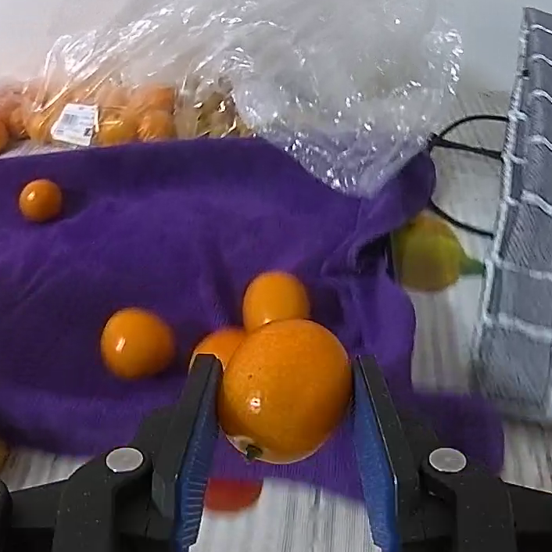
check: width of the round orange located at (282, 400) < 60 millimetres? yes
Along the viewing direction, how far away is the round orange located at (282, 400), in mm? 102
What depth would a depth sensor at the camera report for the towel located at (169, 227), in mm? 305
